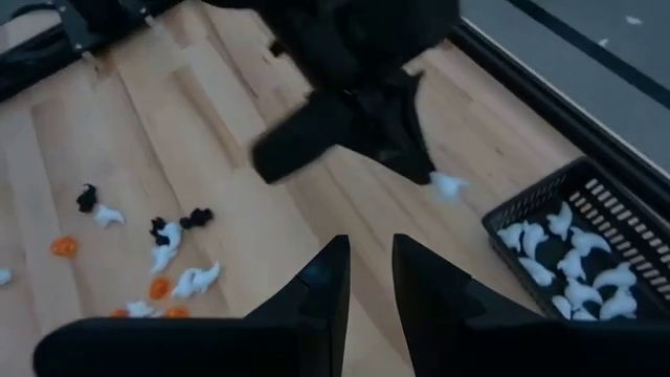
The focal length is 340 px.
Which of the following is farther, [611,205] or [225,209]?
[225,209]

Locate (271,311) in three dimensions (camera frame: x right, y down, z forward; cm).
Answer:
(-1.2, 2.2, 6.2)

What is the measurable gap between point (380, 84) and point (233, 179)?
0.776 ft

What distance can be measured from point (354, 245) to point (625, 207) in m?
0.235

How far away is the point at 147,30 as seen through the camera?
53.1 cm

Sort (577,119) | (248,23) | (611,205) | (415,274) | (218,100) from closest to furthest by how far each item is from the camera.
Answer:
(415,274)
(611,205)
(577,119)
(218,100)
(248,23)

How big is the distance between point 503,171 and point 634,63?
1.530 meters

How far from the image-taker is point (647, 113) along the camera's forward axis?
1277 millimetres

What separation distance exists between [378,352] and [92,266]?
323 mm

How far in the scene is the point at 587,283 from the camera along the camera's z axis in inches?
11.71

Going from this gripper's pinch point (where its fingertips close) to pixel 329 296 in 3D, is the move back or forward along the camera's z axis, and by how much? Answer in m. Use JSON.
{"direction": "back", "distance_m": 0.041}

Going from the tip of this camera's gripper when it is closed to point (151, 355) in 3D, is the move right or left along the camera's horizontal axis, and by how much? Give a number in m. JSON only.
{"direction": "left", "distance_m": 0.031}

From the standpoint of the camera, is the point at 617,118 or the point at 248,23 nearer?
the point at 248,23

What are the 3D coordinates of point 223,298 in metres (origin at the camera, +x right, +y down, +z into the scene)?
(-0.113, 0.110, 0.343)

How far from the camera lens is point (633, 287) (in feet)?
0.955

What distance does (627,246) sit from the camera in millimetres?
294

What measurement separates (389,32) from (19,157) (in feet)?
1.752

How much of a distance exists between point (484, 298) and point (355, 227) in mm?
288

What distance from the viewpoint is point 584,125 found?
34.6 centimetres

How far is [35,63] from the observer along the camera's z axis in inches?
19.78

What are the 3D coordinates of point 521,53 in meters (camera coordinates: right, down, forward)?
(0.809, -0.591, 1.482)

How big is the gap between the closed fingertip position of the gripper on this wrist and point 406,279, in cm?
2.0

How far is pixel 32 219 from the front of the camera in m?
0.416

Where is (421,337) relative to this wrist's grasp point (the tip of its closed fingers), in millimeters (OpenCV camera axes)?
(10, 17, -27)

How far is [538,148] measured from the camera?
1.180 ft

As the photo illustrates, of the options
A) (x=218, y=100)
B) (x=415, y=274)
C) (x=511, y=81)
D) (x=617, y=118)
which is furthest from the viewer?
(x=617, y=118)

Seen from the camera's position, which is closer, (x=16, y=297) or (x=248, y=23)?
(x=16, y=297)
